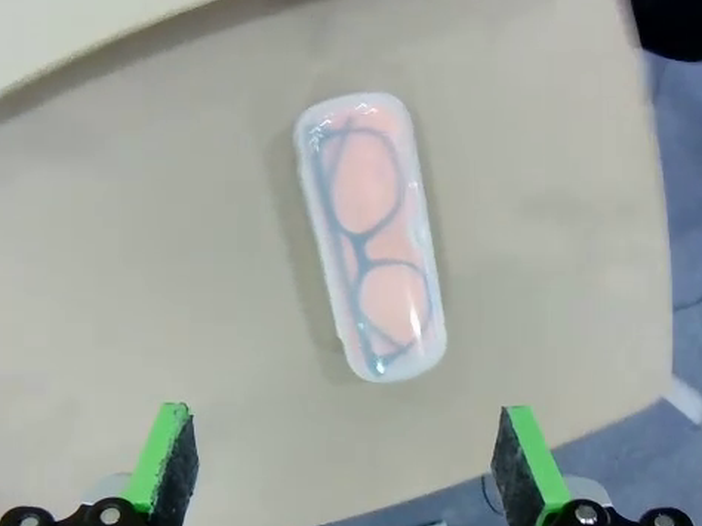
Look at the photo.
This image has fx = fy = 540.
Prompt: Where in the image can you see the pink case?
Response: (369, 237)

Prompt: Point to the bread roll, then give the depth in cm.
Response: No bread roll in this image

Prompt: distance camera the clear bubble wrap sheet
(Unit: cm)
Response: Can't see any clear bubble wrap sheet

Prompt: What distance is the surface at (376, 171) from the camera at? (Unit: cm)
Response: 29.7 centimeters

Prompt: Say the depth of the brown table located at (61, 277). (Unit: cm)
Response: 29.2 centimeters

